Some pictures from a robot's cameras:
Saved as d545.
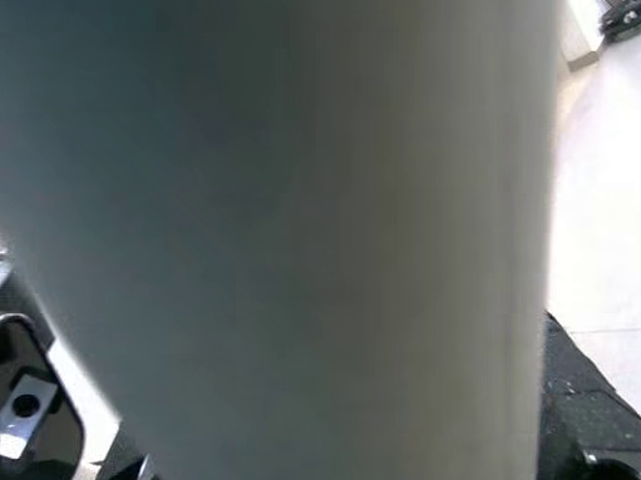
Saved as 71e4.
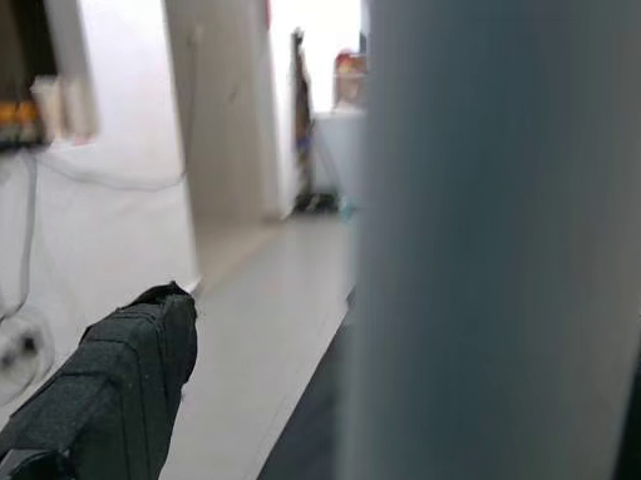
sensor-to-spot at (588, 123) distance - 3 centimetres.
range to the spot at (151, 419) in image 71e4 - 7 centimetres.
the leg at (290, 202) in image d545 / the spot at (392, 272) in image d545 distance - 1 centimetre.
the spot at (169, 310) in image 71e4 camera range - 9 centimetres.
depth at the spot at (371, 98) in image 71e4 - 4 centimetres.
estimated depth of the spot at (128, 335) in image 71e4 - 8 centimetres.
